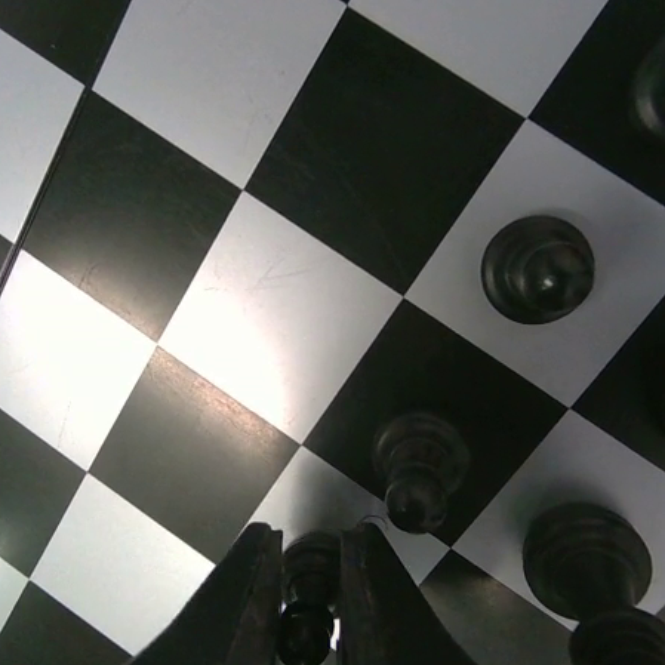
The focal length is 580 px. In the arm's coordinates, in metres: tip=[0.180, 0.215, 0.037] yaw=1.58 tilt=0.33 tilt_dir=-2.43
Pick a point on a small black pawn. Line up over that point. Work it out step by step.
Small black pawn: pixel (419, 455)
Going straight down, the gripper lands at: (329, 527)
Gap right in the image ≈ 0.016 m
Gap up in the image ≈ 0.021 m
Image right, in the arm's axes = (cos(yaw), sin(yaw)) = (cos(1.58), sin(1.58)) = (-0.009, 1.000)
Image up, in the arm's axes = (-sin(yaw), cos(yaw)) = (-1.000, -0.009)
Move = gap right × image right + gap up × image up = 0.016 × (-0.009, 1.000) + 0.021 × (-1.000, -0.009) = (-0.021, 0.016) m
Goal = tip + move = (0.180, 0.215) + (-0.021, 0.016) = (0.159, 0.231) m
Length of the move = √((-0.021)² + 0.016²) = 0.026 m
Lined up before moving (within 0.02 m)? 0.026 ≥ 0.02, so no
